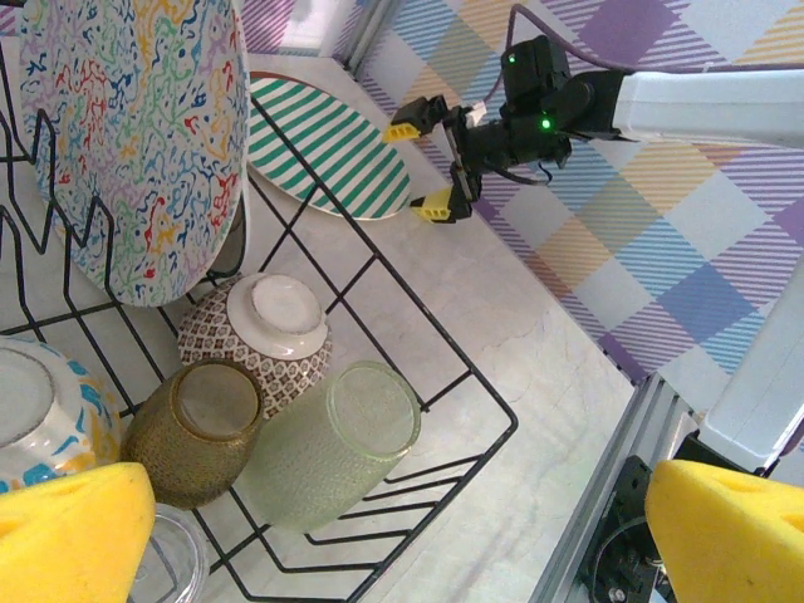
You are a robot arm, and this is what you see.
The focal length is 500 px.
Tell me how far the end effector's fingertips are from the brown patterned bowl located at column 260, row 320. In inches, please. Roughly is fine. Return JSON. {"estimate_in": 10}
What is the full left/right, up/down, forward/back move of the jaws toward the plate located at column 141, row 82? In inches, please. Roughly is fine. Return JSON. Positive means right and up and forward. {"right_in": -6, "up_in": 2, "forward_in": 10}
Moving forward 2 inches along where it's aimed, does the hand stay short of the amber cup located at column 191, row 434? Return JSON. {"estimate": true}
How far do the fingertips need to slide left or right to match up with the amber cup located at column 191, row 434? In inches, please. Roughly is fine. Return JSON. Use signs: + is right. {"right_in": -4}
